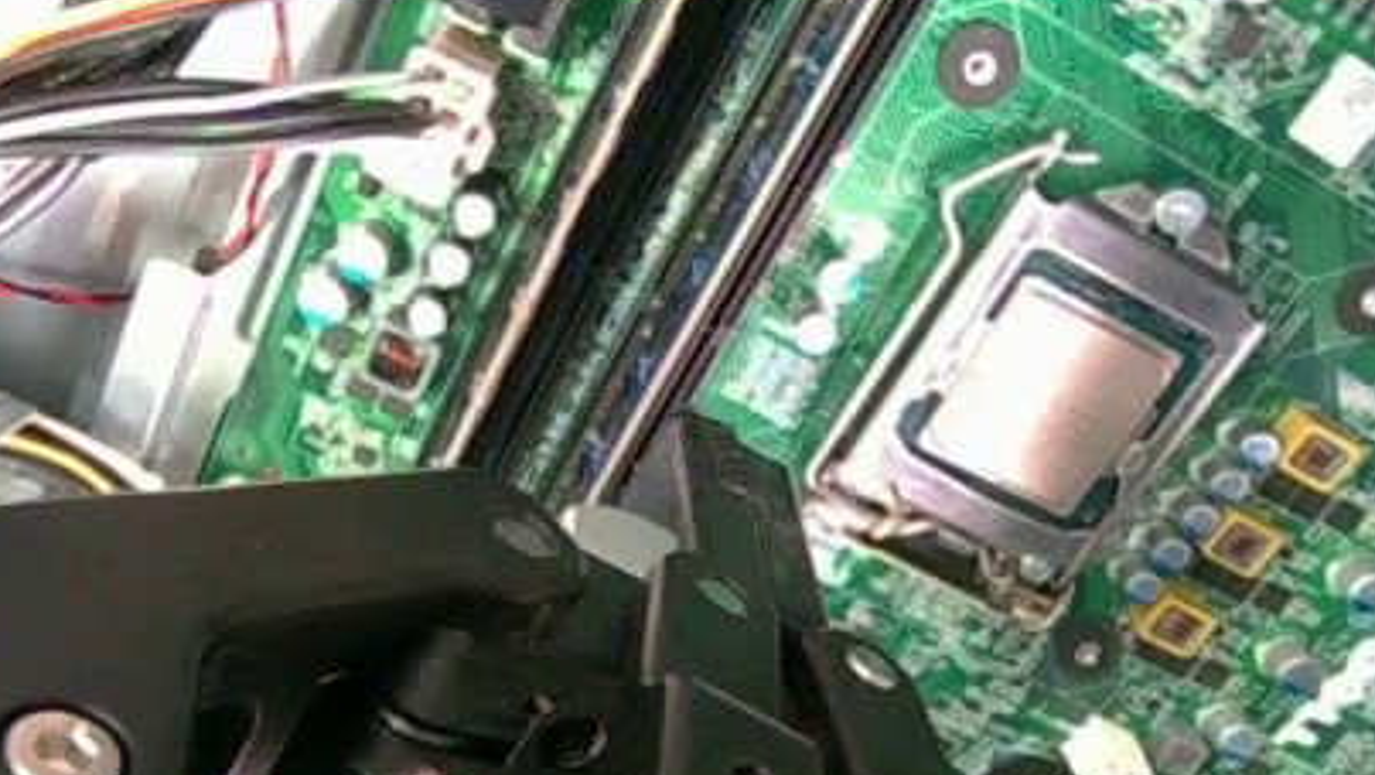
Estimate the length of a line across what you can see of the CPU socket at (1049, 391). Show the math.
Actual size ~ 4.9 cm
Endpoints: (910, 322), (1172, 453)
Size in pixels = sqrt((1172 - 910)**2 + (453 - 322)**2) = 293 px
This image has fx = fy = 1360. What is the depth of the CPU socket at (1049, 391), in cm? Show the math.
Depth = focal length * actual size / size in pixels = 1360 * 4.9 / 293 = 22.7 cm
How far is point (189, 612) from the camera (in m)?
0.089
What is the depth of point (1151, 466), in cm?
22.2
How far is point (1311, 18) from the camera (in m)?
0.192
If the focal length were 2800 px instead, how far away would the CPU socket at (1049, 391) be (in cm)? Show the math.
Depth = focal length * actual size / size in pixels = 2800 * 4.9 / 293 = 46.8 cm
